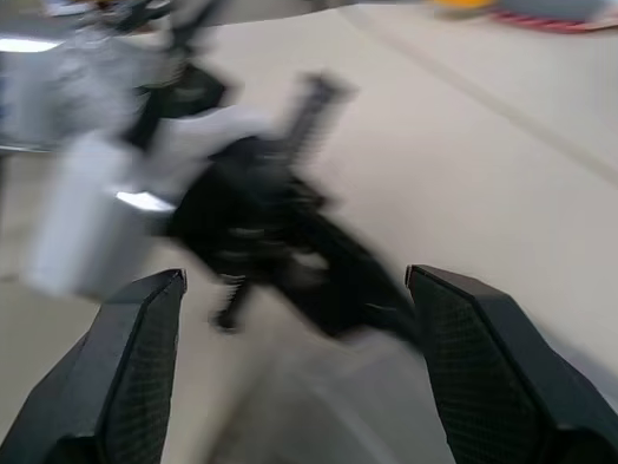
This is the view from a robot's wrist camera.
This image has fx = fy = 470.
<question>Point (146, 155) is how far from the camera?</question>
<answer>13.9 centimeters.</answer>
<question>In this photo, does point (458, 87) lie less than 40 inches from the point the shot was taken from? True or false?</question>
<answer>True.</answer>
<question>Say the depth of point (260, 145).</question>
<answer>16.6 centimeters.</answer>
